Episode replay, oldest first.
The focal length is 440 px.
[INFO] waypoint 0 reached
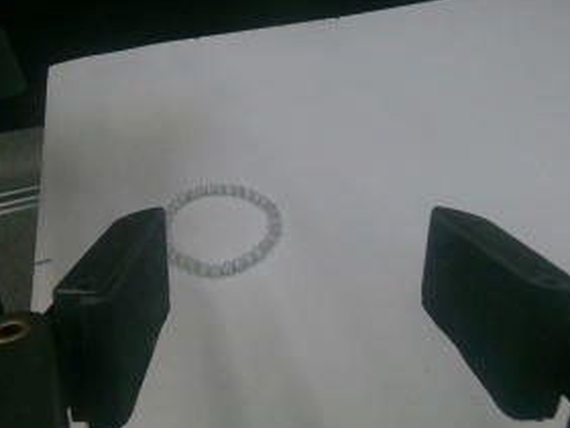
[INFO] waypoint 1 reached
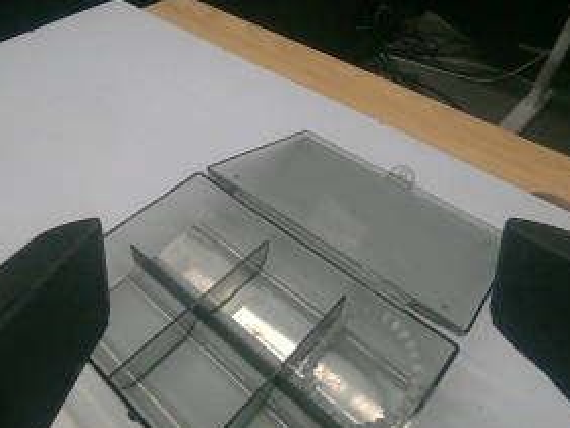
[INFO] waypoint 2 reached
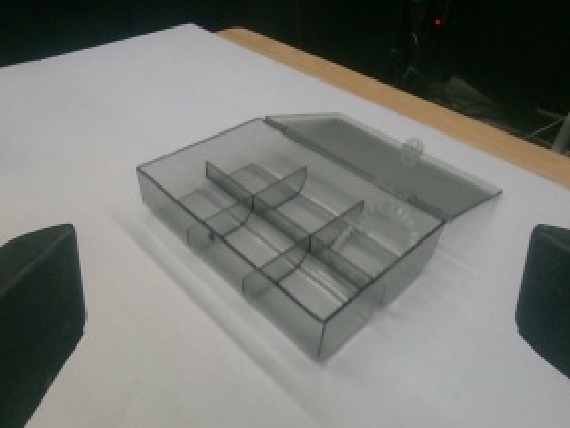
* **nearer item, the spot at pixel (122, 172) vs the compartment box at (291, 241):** The compartment box at (291, 241).
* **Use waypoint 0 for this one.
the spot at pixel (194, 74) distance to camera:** 34.5 cm.
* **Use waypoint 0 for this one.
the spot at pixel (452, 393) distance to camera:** 18.8 cm.
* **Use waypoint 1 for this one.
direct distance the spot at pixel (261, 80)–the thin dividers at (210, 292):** 27.2 cm.
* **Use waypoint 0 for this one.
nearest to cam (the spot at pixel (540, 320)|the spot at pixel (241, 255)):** The spot at pixel (540, 320).
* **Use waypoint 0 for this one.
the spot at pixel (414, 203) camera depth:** 25.9 cm.
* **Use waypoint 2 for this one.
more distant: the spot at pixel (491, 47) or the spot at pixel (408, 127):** The spot at pixel (491, 47).
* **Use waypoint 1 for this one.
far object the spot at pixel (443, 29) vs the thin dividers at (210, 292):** The spot at pixel (443, 29).
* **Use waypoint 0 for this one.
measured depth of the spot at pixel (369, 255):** 23.4 cm.
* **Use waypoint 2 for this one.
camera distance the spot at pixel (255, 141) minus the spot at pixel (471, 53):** -160.8 cm.
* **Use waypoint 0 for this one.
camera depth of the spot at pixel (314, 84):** 33.7 cm.
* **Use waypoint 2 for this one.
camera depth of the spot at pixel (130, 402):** 23.0 cm.
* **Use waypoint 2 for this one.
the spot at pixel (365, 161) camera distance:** 42.4 cm.
